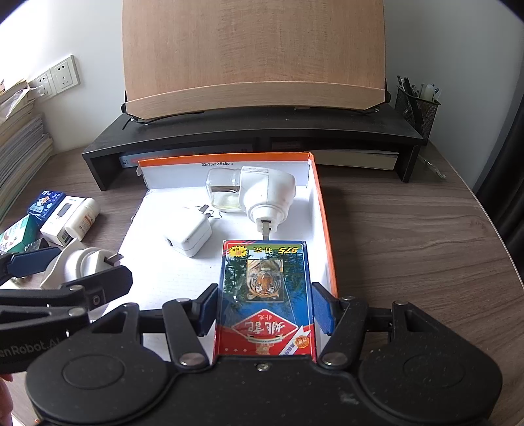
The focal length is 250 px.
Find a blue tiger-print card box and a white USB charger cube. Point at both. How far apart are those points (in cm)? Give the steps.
Blue tiger-print card box: at (264, 299), depth ≈ 12.9 cm
White USB charger cube: at (188, 229), depth ≈ 22.8 cm
Offset across the image ≈ 8.2 cm
Depth offset = 22.8 - 12.9 = 9.9 cm
Straight-line distance = sqrt(offset across the image^2 + depth offset^2) = sqrt(8.2^2 + 9.9^2) = 12.9 cm
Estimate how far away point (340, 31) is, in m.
0.237
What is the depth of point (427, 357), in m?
0.049
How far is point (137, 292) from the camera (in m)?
0.215
